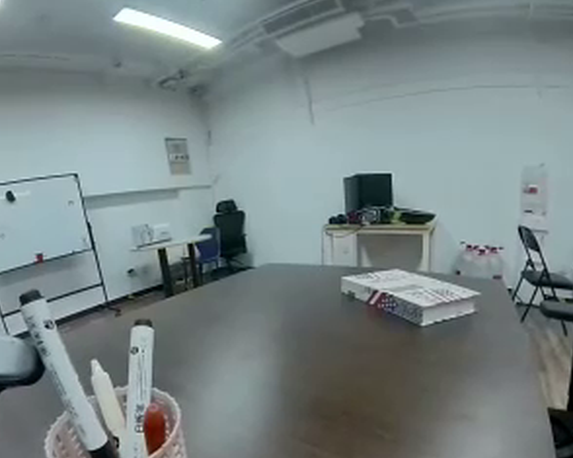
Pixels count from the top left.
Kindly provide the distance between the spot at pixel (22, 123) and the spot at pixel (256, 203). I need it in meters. 3.35
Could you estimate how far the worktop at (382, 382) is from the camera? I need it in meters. 0.34
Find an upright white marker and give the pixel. (139, 361)
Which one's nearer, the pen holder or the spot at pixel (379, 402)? pen holder
